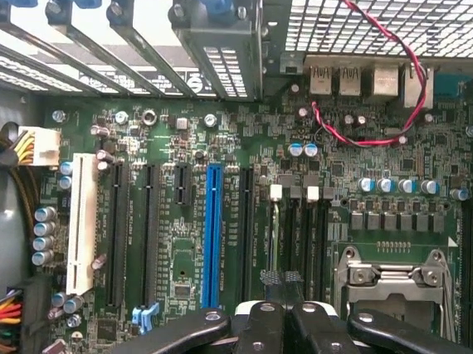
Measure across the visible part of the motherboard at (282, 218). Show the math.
Real span ≈ 27.0 cm
Opposite edges: (57, 219), (471, 218)
Span in pixels = √((471 - 57)² + (219 - 218)²) = 414 px
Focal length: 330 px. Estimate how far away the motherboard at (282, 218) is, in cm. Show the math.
Distance from the camera = focal length × real span / span in pixels = 330 × 27.0 / 414 = 21.5 cm
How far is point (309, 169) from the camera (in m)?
0.215
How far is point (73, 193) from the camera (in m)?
0.199
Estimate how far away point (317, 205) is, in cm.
20.7
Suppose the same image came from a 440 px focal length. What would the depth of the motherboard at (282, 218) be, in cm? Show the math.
Distance from the camera = focal length × real span / span in pixels = 440 × 27.0 / 414 = 28.7 cm
